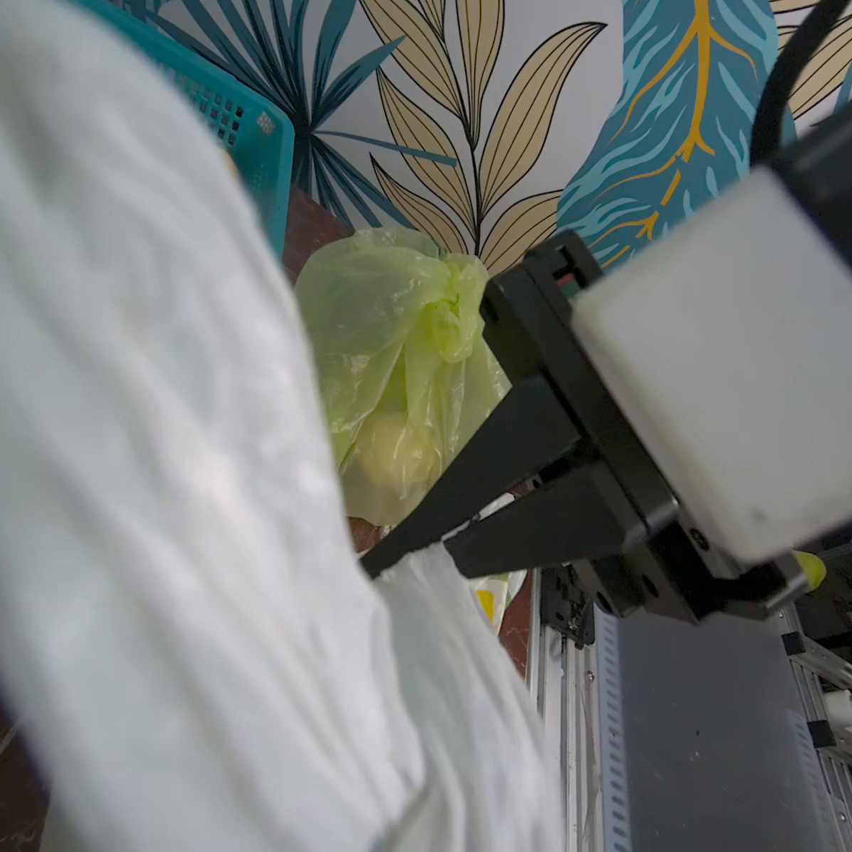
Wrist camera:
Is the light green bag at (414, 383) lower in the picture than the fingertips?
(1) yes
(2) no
2
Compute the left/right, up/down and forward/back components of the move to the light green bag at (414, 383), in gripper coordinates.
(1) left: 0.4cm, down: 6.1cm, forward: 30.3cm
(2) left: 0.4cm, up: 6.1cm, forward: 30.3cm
1
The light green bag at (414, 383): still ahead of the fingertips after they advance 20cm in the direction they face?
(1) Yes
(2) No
1
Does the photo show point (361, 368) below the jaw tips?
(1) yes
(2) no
2
